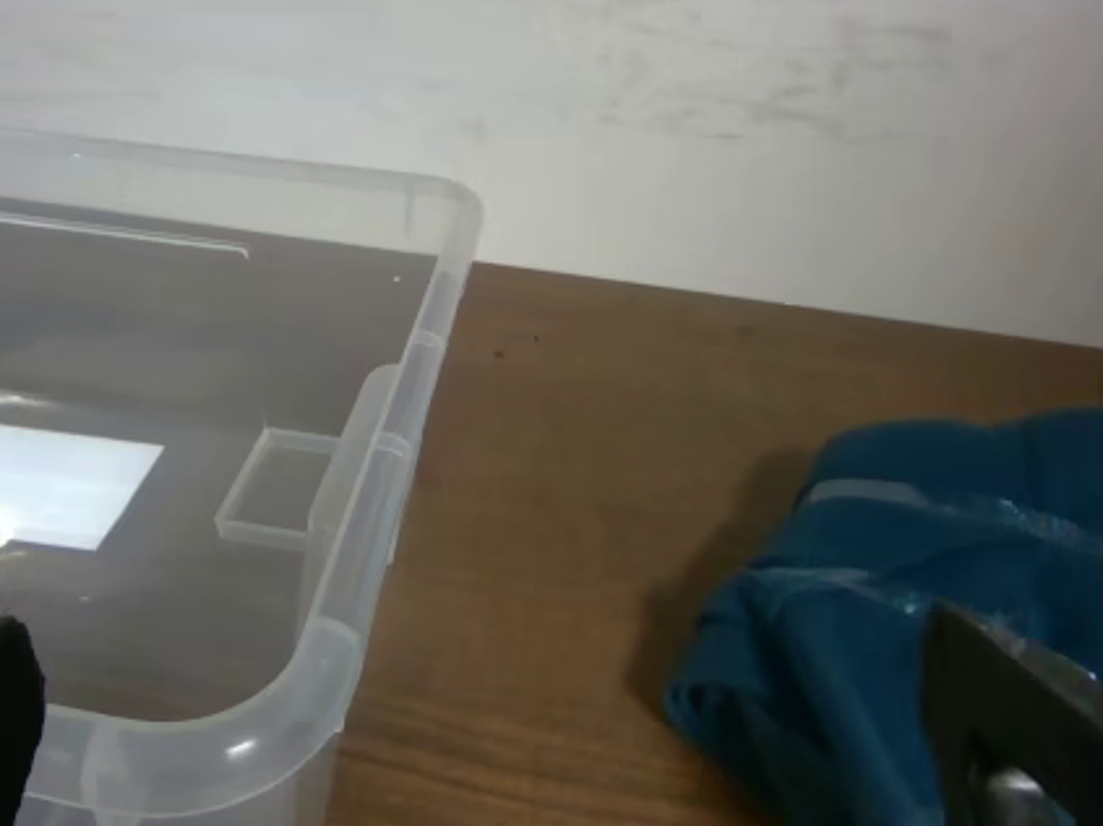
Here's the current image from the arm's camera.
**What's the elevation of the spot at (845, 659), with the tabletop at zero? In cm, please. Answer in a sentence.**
Its height is 6.2 cm.

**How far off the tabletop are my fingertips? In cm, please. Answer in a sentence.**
The drop is 16.9 cm.

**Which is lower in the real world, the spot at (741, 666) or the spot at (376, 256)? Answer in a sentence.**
It's the spot at (741, 666).

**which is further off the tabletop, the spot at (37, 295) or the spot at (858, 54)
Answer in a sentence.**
It's the spot at (858, 54).

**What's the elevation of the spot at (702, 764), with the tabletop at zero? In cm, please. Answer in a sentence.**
It's 0.0 cm up.

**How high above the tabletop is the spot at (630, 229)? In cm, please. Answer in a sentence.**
It's 3.7 cm up.

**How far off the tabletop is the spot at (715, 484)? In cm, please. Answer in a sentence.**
It's 0.0 cm up.

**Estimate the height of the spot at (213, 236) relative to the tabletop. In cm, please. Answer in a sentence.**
Its height is 9.6 cm.

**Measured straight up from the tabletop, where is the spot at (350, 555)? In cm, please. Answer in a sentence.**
It's 10.8 cm up.

